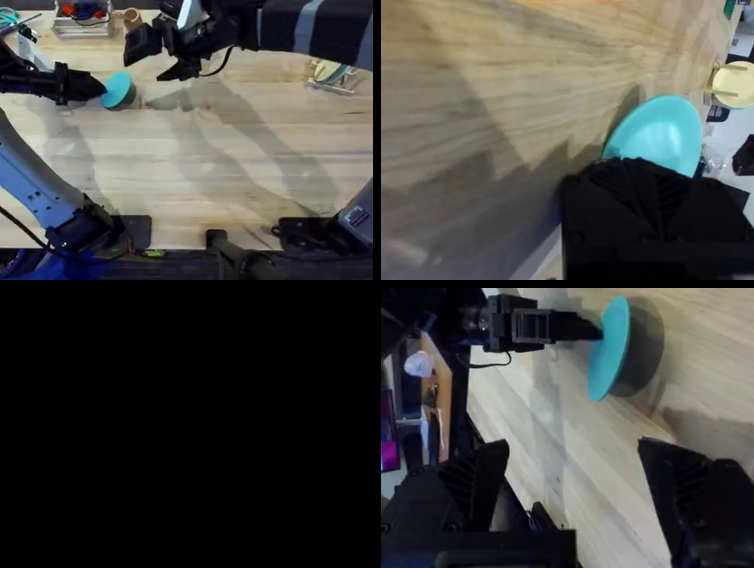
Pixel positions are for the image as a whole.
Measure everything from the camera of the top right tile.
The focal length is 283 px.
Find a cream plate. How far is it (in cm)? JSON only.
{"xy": [740, 84], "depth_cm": 67.9}
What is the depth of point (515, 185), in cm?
12.0
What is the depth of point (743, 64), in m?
0.685
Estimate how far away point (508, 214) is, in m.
0.121
